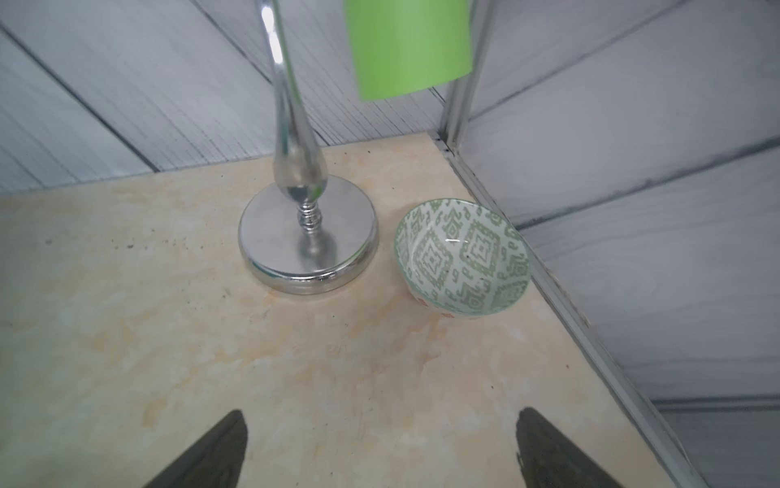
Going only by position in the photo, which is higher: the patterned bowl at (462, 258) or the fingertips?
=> The patterned bowl at (462, 258)
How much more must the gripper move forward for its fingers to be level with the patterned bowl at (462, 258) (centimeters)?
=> ~16.0 cm
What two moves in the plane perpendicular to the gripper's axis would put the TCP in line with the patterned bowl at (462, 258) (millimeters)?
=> Right by 69 mm, down by 22 mm
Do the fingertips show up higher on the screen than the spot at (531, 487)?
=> Yes
